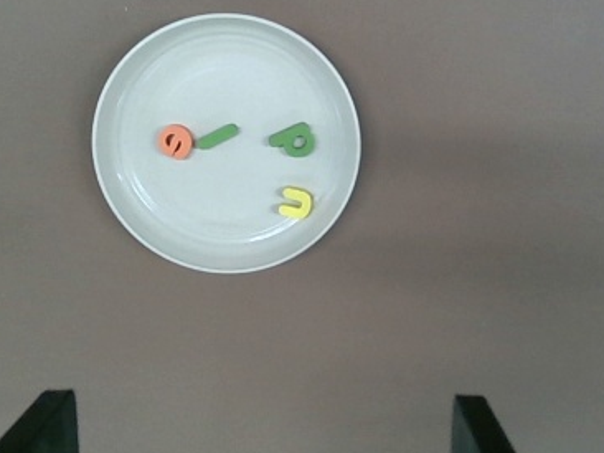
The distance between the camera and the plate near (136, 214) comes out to 50.0 cm.
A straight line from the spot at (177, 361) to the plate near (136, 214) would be 14.0 cm long.
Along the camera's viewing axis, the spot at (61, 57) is 47.0 cm out.
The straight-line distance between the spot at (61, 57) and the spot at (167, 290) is 20.3 cm.
